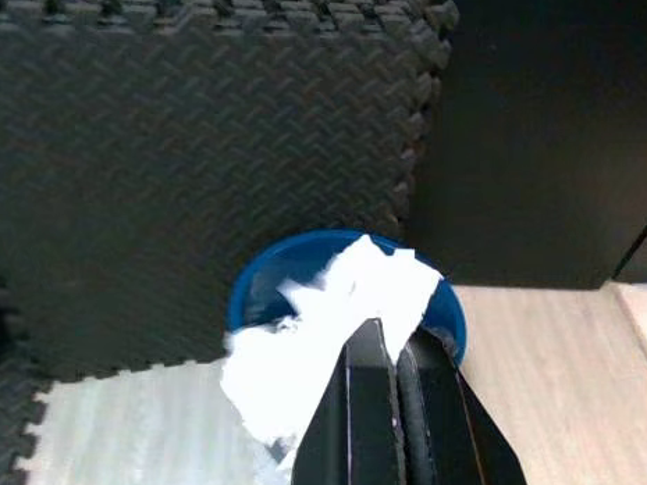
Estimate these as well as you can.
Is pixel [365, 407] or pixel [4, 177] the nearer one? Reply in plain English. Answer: It's pixel [365, 407].
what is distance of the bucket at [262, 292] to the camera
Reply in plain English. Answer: 0.709 m or so.
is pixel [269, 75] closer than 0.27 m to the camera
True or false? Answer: False.
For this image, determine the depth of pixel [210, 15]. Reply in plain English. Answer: I'd estimate 0.571 m.
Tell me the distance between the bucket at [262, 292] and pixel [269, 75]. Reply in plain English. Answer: ~0.260 m
